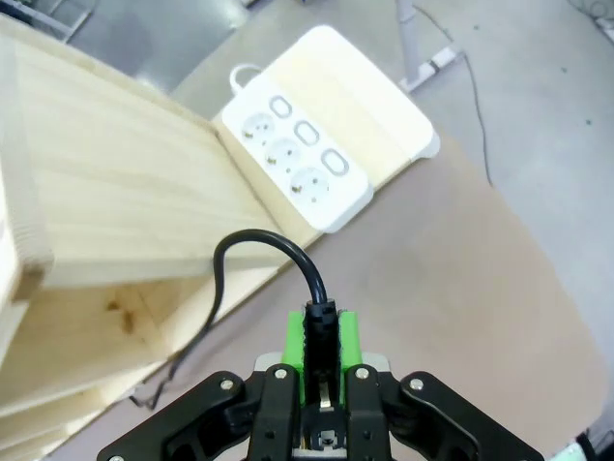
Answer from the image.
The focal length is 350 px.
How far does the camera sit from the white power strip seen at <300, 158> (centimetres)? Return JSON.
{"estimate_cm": 33.0}

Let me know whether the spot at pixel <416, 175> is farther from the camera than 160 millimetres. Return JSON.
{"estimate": true}

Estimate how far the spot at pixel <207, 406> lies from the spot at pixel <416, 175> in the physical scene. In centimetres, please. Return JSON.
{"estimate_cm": 35.1}

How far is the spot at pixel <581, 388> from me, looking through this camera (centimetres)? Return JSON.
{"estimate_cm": 29.5}

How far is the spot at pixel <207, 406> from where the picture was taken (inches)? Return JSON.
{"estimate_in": 3.4}

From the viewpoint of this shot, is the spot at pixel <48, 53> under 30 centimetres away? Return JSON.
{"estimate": true}

